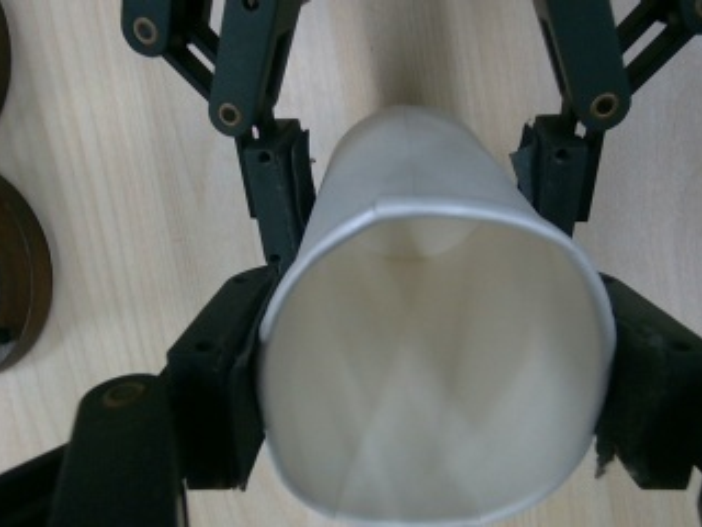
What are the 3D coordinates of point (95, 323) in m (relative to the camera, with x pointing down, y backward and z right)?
(0.028, -0.226, -0.118)

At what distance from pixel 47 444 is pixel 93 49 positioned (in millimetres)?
188

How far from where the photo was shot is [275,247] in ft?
0.35

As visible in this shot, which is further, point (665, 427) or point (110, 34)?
point (110, 34)

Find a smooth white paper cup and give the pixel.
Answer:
[431,363]

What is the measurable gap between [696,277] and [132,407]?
194 millimetres

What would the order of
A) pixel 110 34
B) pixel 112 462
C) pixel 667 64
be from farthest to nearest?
pixel 110 34
pixel 667 64
pixel 112 462

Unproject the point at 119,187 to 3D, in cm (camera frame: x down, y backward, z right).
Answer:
(-3.4, -21.6, -10.2)

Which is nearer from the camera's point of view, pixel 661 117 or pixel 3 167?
pixel 661 117

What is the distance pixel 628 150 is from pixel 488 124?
0.175 ft

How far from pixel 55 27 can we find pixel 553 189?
8.82 inches

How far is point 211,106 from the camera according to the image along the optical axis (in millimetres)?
105

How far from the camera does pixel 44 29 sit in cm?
21.4

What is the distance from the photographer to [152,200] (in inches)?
8.40

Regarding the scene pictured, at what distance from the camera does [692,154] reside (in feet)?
0.55

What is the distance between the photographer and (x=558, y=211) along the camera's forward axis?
0.333 feet

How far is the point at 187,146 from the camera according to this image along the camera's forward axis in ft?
0.68

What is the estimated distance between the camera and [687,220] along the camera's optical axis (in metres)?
0.17
